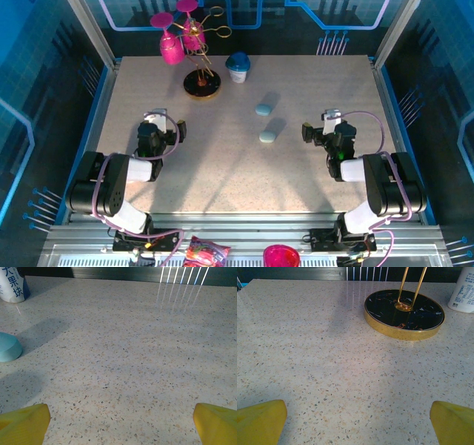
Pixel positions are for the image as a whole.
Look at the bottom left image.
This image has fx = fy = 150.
The hand-frame displacement from the fingertips to the blue-lidded white cup seen at (11,283) is two hundred twenty-six millimetres to the left, seventy-seven millimetres up and two hundred sixty-five millimetres forward.
